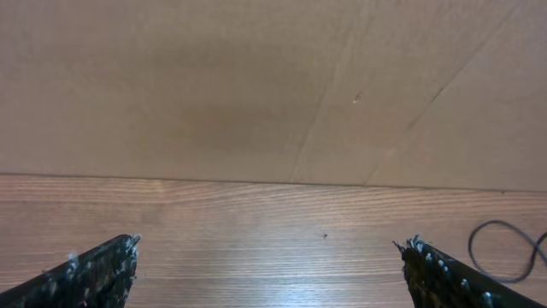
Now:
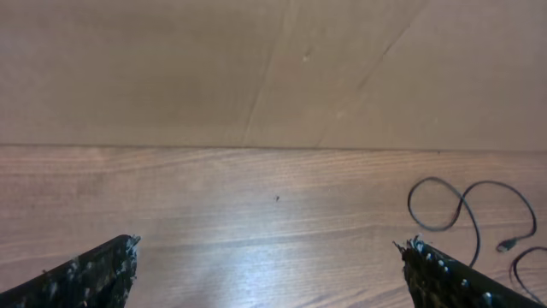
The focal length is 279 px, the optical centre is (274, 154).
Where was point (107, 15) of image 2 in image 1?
[180, 70]
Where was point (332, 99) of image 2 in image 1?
[381, 138]
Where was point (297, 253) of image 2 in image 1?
[345, 296]
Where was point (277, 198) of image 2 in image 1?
[324, 235]
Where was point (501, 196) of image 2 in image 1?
out of view
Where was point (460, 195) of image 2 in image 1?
[533, 242]
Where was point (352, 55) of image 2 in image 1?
[403, 96]
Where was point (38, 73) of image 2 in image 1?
[120, 117]
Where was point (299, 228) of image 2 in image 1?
[347, 268]
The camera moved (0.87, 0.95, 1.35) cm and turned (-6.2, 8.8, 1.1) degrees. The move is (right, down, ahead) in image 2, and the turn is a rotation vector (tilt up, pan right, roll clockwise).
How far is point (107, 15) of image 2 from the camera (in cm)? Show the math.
Match in image 1: (180, 70)
Lens distortion: small
Corrected for the turn = (180, 70) rotated by (6.2, -8.8, -1.1) degrees = (122, 31)
Disparity in y = 31 - 15 = 16 px
Pixels from centre = 31 - 154 = -123 px
Depth = (focal length * move down - pixels from centre * move ahead) / disparity = (279 * 0.95 - (-123) * 1.35) / 16 = (265.05 - (-166.05)) / 16 = 431.1 / 16 = 26.9 cm
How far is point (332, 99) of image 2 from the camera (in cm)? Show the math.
Match in image 1: (381, 138)
Lens distortion: small
Corrected for the turn = (381, 138) rotated by (6.2, -8.8, -1.1) degrees = (335, 107)
Disparity in y = 107 - 99 = 8 px, too small to triangulate
Estimated depth ~ 41.6 cm
